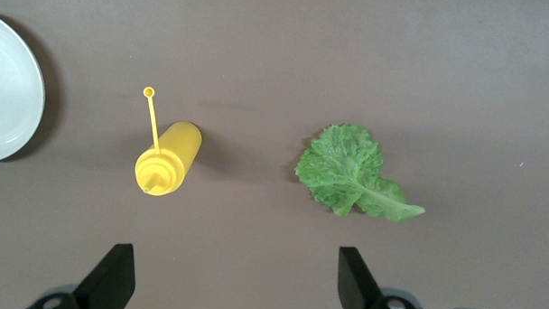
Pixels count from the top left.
move to the yellow squeeze bottle at (162, 166) in tool frame (inches; use signs: + is left and up and forward): +3.1, +0.2, +6.3
